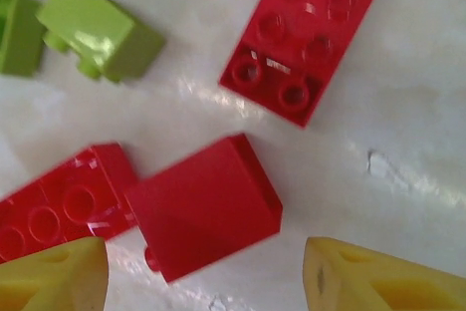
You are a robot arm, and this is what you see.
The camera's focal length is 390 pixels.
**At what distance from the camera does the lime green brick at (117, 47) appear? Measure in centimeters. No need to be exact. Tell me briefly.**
In this image, the depth of the lime green brick at (117, 47) is roughly 12 centimeters.

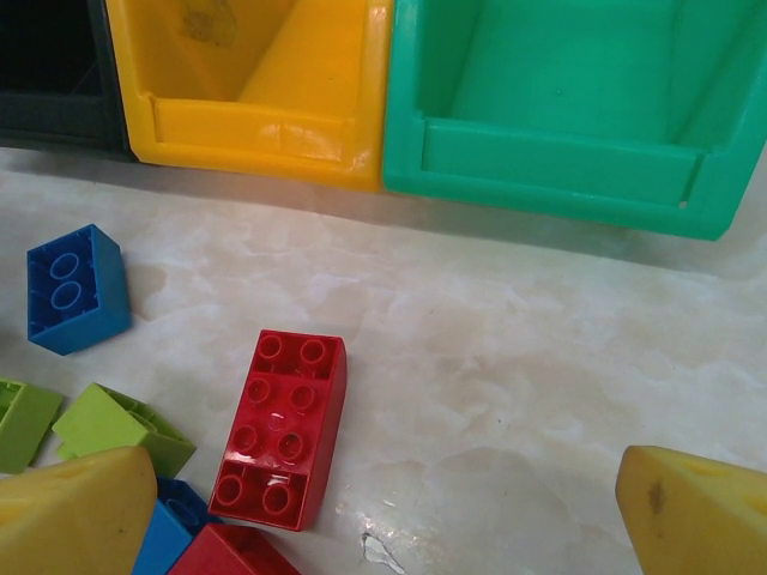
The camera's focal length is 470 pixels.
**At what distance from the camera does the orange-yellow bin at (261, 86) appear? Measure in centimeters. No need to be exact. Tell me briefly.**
In this image, the depth of the orange-yellow bin at (261, 86) is roughly 27 centimeters.

